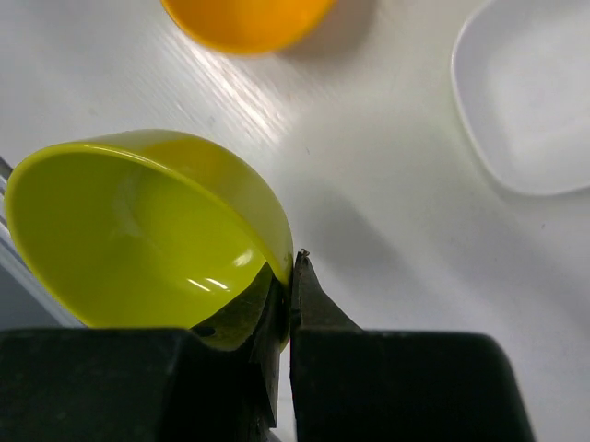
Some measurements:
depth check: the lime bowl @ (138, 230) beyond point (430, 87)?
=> no
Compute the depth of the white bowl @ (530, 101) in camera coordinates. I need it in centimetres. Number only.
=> 20.8
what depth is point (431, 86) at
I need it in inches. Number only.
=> 8.7
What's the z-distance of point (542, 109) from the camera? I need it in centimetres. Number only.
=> 20.7
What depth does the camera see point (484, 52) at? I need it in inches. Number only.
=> 8.2
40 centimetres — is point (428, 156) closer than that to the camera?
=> yes
